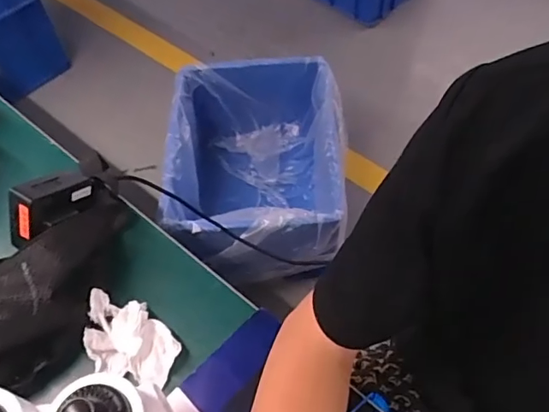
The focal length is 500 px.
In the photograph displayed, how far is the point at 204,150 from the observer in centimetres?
156.6

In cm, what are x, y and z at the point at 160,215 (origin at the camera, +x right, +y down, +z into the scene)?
(-26.6, 2.3, 116.7)

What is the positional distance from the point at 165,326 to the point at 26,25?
140.7cm

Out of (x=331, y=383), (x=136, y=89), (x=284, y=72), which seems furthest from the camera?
(x=136, y=89)

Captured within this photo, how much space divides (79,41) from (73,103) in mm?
223

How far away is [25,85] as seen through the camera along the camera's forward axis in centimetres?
172.6

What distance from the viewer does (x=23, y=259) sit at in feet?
1.56

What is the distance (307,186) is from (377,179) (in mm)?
213

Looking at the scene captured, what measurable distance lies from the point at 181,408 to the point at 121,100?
5.091 ft

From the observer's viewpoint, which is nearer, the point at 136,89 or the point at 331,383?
the point at 331,383

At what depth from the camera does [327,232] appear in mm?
1113

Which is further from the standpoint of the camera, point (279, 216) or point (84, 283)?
point (279, 216)

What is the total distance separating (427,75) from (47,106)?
133.2 centimetres

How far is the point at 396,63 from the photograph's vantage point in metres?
1.73

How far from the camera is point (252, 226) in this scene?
1.13m

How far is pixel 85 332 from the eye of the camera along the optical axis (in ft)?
1.57

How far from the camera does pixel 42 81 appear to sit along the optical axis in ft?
5.76

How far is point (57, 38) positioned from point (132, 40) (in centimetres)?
37.8

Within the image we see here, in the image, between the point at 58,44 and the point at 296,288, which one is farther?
the point at 58,44

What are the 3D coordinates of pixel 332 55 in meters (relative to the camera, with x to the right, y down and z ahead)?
(0.203, -0.528, 1.764)

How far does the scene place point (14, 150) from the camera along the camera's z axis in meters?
0.65

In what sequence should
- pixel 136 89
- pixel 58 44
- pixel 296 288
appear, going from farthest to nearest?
1. pixel 136 89
2. pixel 58 44
3. pixel 296 288

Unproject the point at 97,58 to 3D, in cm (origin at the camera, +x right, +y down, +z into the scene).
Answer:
(-63.5, -53.1, 180.5)
